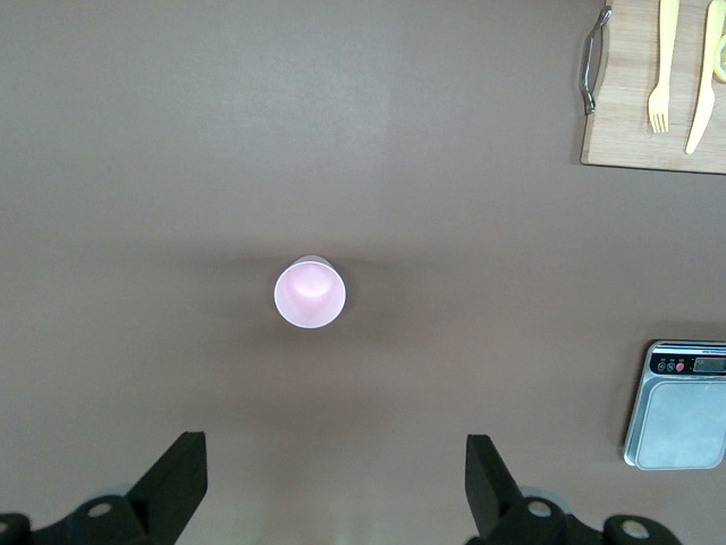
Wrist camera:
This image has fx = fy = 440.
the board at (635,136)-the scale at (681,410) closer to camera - The board
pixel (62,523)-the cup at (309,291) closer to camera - Pixel (62,523)
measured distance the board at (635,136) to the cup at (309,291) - 0.455 m
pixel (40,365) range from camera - 0.549 m
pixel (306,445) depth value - 0.617 m
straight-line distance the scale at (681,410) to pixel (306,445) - 0.543 m
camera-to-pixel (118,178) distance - 0.505 m
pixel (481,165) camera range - 0.546 m
